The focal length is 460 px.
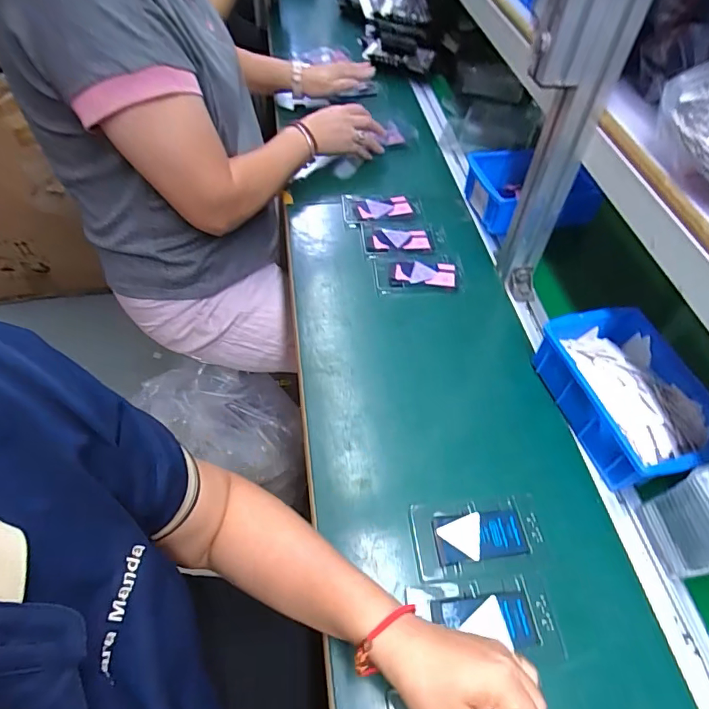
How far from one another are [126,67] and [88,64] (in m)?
0.035

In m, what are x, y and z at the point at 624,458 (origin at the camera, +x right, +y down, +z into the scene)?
(0.269, 0.104, 0.437)

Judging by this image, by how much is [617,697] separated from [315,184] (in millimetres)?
831

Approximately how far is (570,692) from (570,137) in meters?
0.546

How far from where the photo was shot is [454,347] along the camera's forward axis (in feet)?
1.961

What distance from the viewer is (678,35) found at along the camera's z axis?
479mm

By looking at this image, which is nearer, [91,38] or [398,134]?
[91,38]

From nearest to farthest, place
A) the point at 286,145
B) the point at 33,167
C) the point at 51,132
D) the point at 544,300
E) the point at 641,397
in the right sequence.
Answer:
the point at 641,397, the point at 51,132, the point at 286,145, the point at 544,300, the point at 33,167

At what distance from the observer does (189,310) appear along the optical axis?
0.814 m

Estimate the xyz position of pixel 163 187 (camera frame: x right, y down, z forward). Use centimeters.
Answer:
(-24.7, -21.3, 63.4)

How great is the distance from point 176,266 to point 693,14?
0.710 metres

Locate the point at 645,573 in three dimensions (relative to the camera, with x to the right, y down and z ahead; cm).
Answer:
(28.2, 21.3, 41.4)

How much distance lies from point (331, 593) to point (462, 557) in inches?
5.69

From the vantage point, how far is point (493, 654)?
286 millimetres

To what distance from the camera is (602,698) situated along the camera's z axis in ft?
1.126

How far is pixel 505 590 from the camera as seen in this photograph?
1.284ft

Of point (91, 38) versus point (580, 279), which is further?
point (580, 279)

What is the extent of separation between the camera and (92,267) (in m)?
1.501

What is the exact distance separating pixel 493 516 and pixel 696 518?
6.75 inches

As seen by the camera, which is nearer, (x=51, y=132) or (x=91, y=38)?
(x=91, y=38)

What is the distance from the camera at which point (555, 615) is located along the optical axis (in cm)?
37.9

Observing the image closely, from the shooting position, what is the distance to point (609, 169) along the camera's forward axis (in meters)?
0.537

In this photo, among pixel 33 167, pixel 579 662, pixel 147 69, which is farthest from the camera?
pixel 33 167
